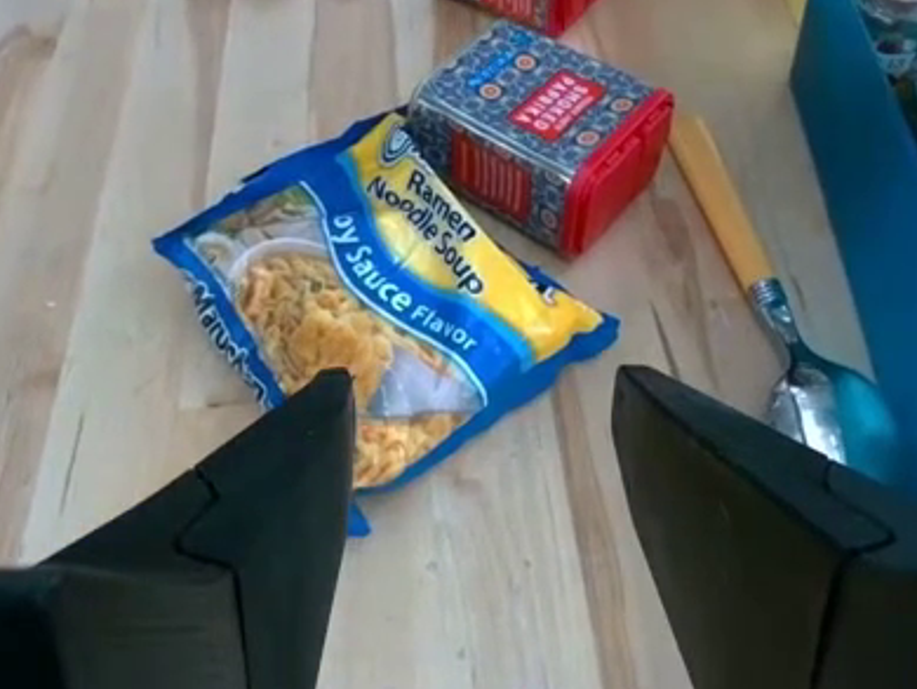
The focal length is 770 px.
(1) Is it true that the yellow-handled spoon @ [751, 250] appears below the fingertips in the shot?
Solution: no
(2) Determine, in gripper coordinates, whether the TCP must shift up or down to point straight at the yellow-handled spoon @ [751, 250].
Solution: down
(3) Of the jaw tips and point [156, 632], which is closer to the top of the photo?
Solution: the jaw tips
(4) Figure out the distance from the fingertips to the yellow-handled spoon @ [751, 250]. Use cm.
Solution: 21.6
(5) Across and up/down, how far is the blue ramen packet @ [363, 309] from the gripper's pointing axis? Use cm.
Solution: left by 3.2; down by 4.2
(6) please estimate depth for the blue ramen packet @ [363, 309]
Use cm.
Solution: 25.4
